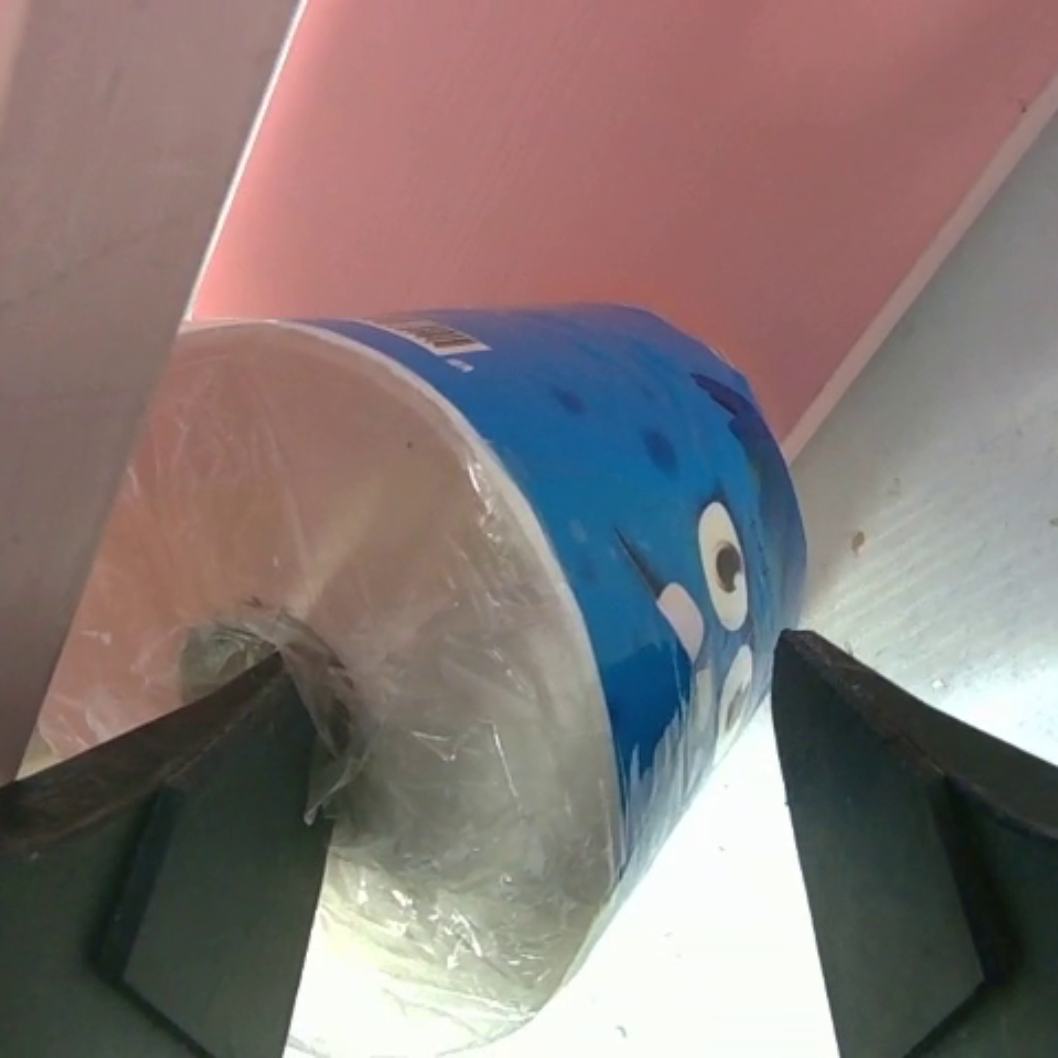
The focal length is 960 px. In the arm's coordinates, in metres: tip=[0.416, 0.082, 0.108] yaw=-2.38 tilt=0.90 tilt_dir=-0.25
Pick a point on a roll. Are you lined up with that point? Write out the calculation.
Roll: at (455, 501)
Spot straight below the gripper: (562, 645)
Gap right in the image ~ 0.011 m (measured in the arm's xy plane; from this camera angle, the point appears left of the landing spot)
Gap up in the image ~ 0.027 m
Image right, in the arm's axes = (cos(yaw), sin(yaw)) = (cos(-2.38), sin(-2.38)) = (-0.724, -0.690)
Image up, in the arm's axes = (-sin(yaw), cos(yaw)) = (0.690, -0.724)
Move = gap right * image right + gap up * image up = 0.011 * (-0.724, -0.690) + 0.027 * (0.690, -0.724) = (0.011, -0.027) m
New position = tip + move = (0.416, 0.082) + (0.011, -0.027) = (0.427, 0.055) m
Length of the move = sqrt(0.011**2 + (-0.027)**2) = 0.029 m
Lined up (within 0.02 m)? 0.029 >= 0.02, so no
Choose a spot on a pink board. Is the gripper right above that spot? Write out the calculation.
Pink board: at (728, 164)
Spot straight below the gripper: (562, 645)
Gap right in the image ~ -0.007 m (measured in the arm's xy plane; from this camera angle, the point appears right of the landing spot)
Gap up in the image ~ 0.087 m
Image right, in the arm's axes = (cos(yaw), sin(yaw)) = (cos(-2.38), sin(-2.38)) = (-0.724, -0.690)
Image up, in the arm's axes = (-sin(yaw), cos(yaw)) = (0.690, -0.724)
Move = gap right * image right + gap up * image up = -0.007 * (-0.724, -0.690) + 0.087 * (0.690, -0.724) = (0.065, -0.058) m
New position = tip + move = (0.416, 0.082) + (0.065, -0.058) = (0.481, 0.024) m
Length of the move = sqrt(0.065**2 + (-0.058)**2) = 0.087 m
Lined up (within 0.02 m)? 0.087 >= 0.02, so no
